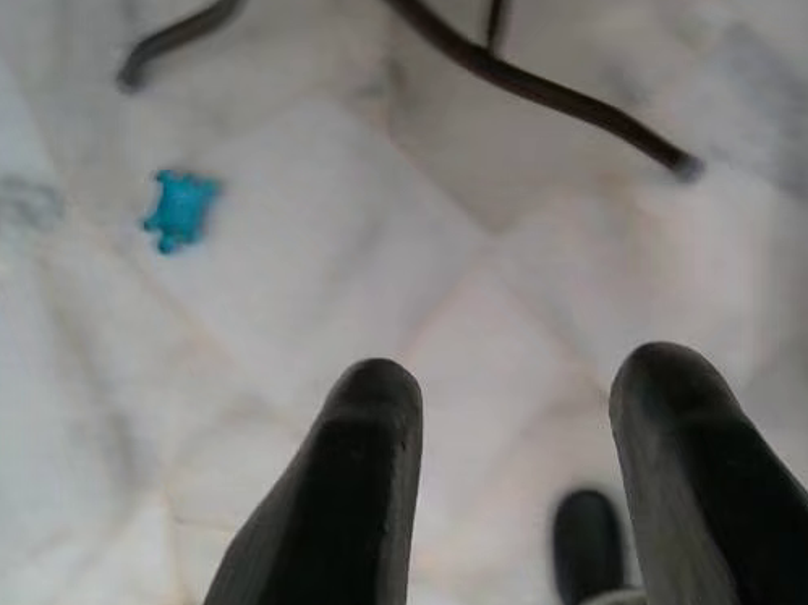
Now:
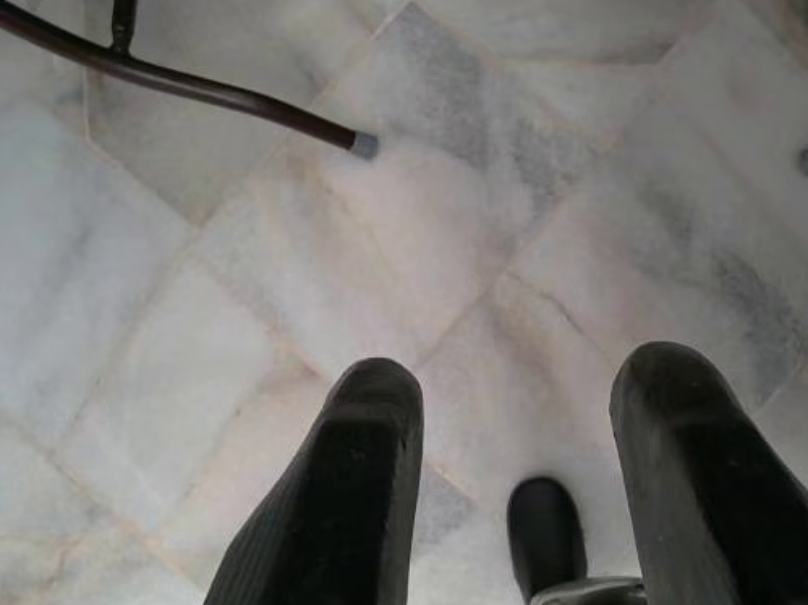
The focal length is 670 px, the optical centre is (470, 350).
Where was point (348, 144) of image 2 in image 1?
[670, 161]
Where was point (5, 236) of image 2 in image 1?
[293, 227]
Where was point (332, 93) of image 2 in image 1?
[648, 110]
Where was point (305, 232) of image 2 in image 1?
[611, 251]
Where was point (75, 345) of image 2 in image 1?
[357, 346]
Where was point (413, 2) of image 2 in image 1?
[744, 21]
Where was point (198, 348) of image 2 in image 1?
[488, 362]
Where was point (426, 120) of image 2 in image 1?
[749, 146]
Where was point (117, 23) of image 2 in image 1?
[491, 22]
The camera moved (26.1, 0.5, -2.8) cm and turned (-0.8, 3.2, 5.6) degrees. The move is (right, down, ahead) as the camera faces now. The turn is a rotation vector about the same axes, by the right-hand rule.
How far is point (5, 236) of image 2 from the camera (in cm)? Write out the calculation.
Match in image 1: (293, 227)
Lens distortion: small
Without the rotation = (293, 227) rotated by (0.8, -3.2, -5.6) degrees = (240, 235)
Shift in x = 240 - 5 = 235 px
Pixels from centre = 240 - 470 = -230 px
Depth = (focal length * move right - pixels from centre * move ahead) / shift = (670 * 26.1 - (-230) * (-2.8)) / 235 = (17487 - 644) / 235 = 16843 / 235 = 71.7 cm
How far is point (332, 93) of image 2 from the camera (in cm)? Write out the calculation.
Match in image 1: (648, 110)
Lens distortion: small
Without the rotation = (648, 110) rotated by (0.8, -3.2, -5.6) degrees = (585, 88)
Shift in x = 585 - 332 = 253 px
Pixels from centre = 585 - 470 = 115 px
Depth = (focal length * move right - pixels from centre * move ahead) / shift = (670 * 26.1 - 115 * (-2.8)) / 253 = (17487 - (-322)) / 253 = 17809 / 253 = 70.4 cm
